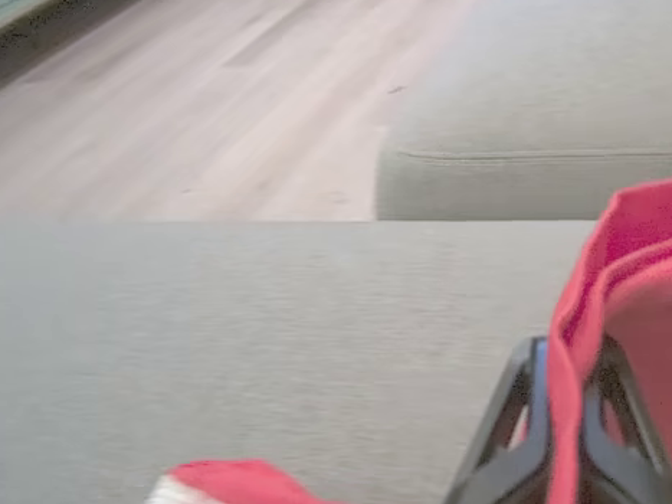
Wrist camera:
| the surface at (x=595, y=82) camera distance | 53.4 centimeters |
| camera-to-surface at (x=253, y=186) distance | 140.7 centimeters |
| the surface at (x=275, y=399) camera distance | 34.2 centimeters |
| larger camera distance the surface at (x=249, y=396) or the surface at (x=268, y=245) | the surface at (x=268, y=245) |
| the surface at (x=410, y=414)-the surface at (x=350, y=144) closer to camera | the surface at (x=410, y=414) |
